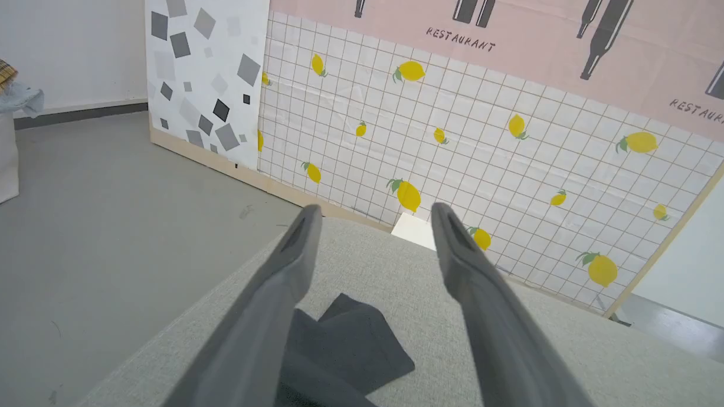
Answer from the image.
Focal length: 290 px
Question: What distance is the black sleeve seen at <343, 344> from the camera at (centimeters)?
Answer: 26.5

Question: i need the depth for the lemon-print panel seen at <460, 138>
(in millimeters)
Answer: 805

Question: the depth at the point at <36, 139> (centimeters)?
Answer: 111.3

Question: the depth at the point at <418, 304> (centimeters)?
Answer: 32.5

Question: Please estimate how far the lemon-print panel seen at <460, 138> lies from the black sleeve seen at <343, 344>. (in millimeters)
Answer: 687

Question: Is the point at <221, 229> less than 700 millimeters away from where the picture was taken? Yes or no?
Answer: No

